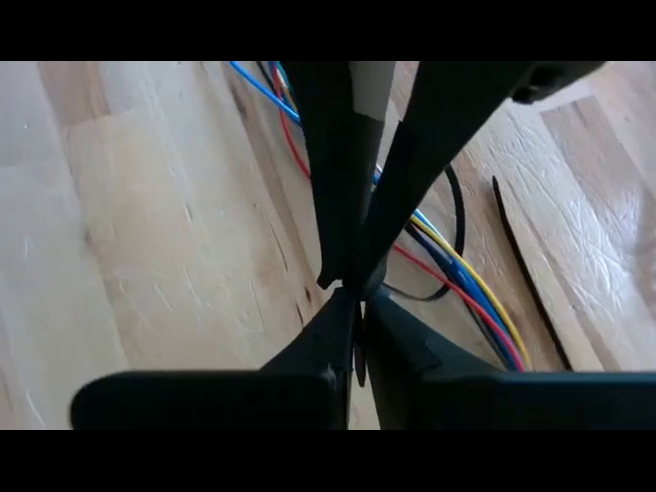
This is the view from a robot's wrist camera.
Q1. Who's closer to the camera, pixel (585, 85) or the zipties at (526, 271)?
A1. zipties at (526, 271)

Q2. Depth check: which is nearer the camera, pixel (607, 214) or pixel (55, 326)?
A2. pixel (55, 326)

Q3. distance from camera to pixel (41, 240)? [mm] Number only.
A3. 158

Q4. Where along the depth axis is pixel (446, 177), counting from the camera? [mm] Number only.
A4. 190

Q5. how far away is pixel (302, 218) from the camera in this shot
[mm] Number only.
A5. 176

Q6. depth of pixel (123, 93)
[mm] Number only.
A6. 178

